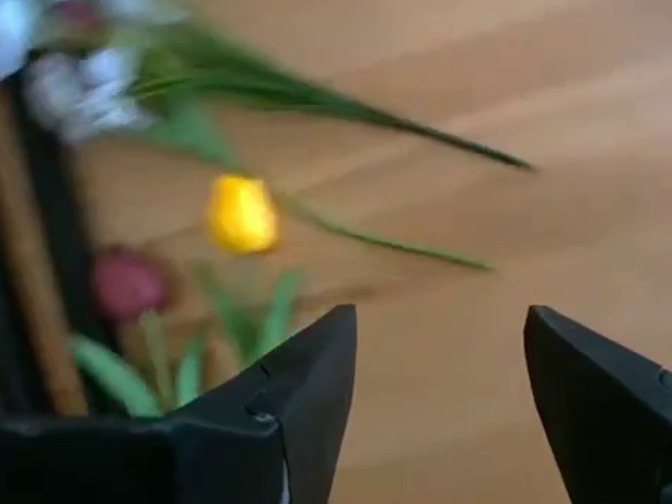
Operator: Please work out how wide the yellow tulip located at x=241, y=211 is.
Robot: 43 millimetres wide.
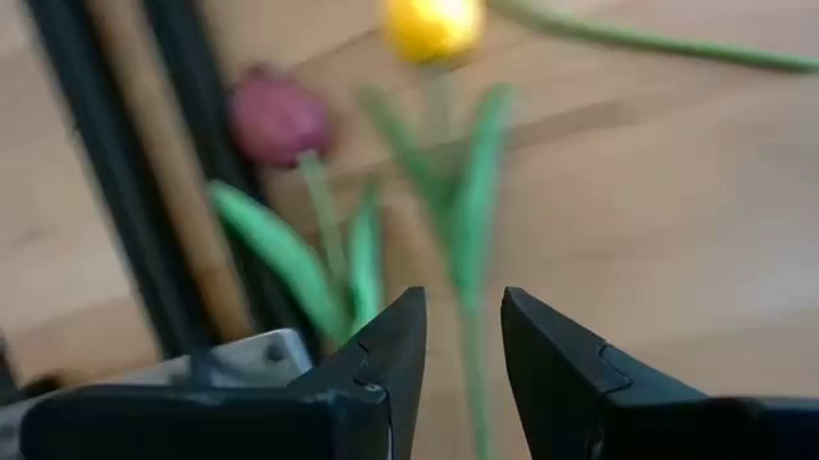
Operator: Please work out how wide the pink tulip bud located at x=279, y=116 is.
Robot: 53 millimetres wide.
